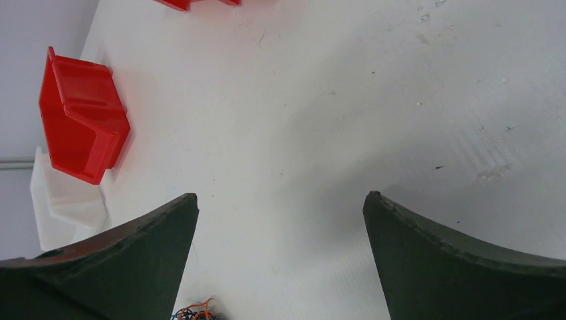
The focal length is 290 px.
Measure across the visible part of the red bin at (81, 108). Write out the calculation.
Real span ≈ 17.7 cm
Edge pixels: (60, 170), (97, 64)
Span in pixels = √((97 - 60)² + (170 - 64)²) = 112 px
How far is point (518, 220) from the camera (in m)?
0.139
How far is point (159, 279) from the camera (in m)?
0.103
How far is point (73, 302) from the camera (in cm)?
6.1
